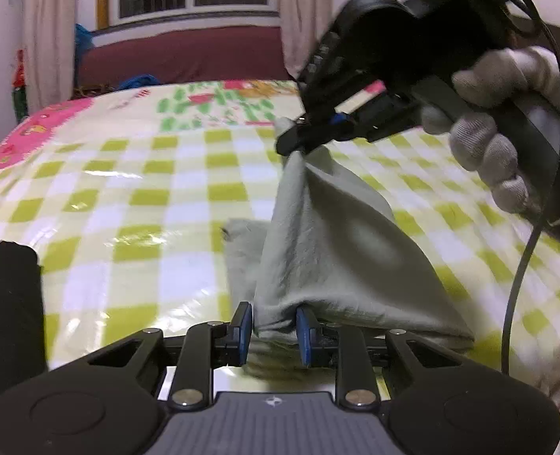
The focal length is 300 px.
**Question:** Camera-to-spot at (x=63, y=333) range?
**Answer:** 20.4 cm

**Question:** What's the z-distance of the spot at (x=157, y=18) from the camera?
**Answer:** 167.2 cm

**Question:** Find the distance between the spot at (x=454, y=284) and the camera.
**Answer:** 28.7 cm

**Question:** Along the viewing direction, how far away is the spot at (x=244, y=41)?
**Answer:** 178.5 cm

**Question:** Camera-to-spot at (x=227, y=21) range?
**Answer:** 177.8 cm

